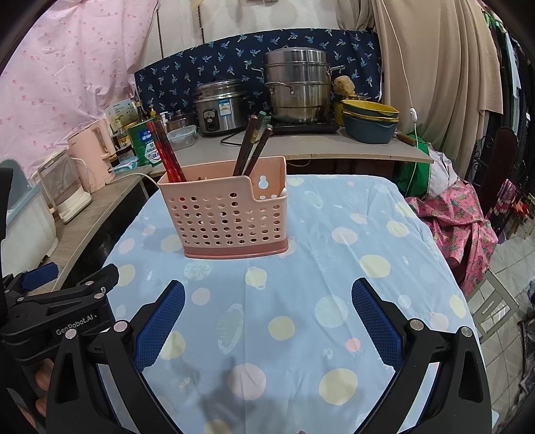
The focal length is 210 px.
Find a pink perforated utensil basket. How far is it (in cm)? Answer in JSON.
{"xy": [223, 216], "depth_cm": 29.1}
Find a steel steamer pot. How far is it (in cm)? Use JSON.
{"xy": [298, 72], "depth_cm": 61.0}
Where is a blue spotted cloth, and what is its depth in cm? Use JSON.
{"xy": [268, 348], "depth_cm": 22.2}
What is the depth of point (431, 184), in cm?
67.4
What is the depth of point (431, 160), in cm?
57.3
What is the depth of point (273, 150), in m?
0.659
